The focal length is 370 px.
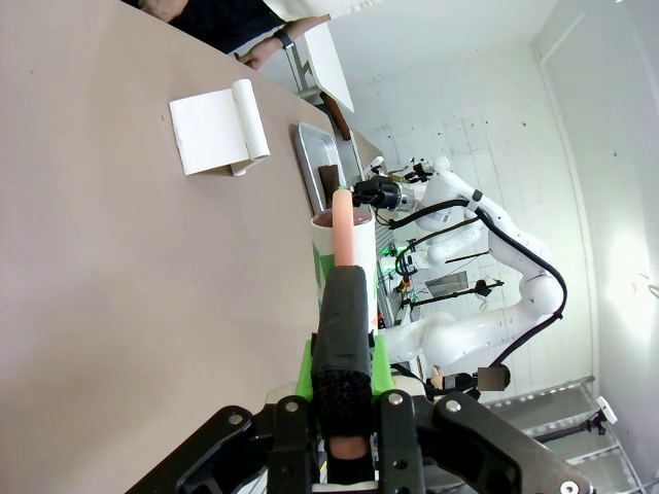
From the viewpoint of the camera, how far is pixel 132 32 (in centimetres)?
35.4

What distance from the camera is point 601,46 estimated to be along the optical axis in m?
2.03

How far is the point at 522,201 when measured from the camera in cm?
378.4

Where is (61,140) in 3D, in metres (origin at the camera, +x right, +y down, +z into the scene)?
(-0.248, -0.114, 0.257)

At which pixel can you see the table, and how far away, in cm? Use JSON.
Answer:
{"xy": [102, 257], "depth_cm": 29.3}

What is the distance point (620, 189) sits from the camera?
250.5 centimetres

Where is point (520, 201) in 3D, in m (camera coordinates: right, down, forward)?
(2.065, -0.734, 3.795)

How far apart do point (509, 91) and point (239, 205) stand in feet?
13.57

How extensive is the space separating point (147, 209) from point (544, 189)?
422.7 cm

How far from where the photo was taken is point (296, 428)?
0.303 feet

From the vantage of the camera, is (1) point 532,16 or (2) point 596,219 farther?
(2) point 596,219

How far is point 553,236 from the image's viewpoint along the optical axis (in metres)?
3.70

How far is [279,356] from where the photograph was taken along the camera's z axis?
566 mm

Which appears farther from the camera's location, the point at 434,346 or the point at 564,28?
the point at 564,28

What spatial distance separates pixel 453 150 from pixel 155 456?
13.972 ft

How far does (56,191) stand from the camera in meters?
0.25

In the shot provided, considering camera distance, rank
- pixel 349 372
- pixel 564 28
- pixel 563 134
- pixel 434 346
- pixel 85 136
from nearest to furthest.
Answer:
pixel 349 372, pixel 85 136, pixel 434 346, pixel 564 28, pixel 563 134

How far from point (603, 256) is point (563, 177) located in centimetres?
101.4
